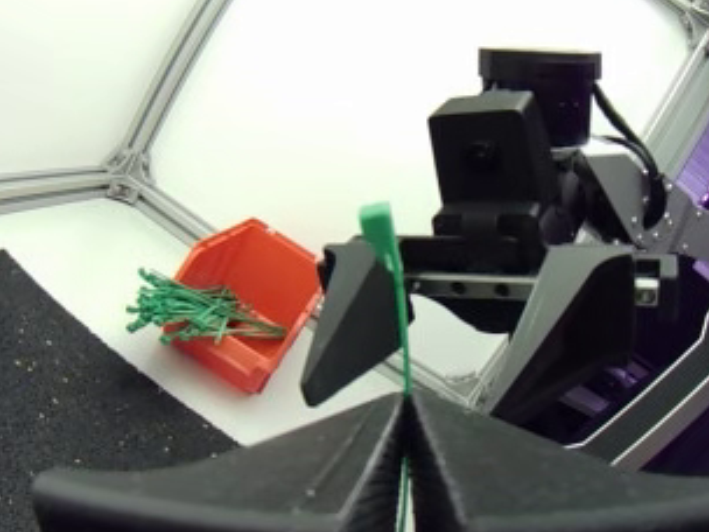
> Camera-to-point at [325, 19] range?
77.3 cm.
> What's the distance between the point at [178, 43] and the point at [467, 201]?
74.2 cm.
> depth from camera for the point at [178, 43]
79.2 cm.
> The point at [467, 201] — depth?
23.0 cm.
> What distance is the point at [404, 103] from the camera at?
77.9 cm.
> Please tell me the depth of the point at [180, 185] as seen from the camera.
87.5 cm.
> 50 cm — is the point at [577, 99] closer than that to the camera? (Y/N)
Y.
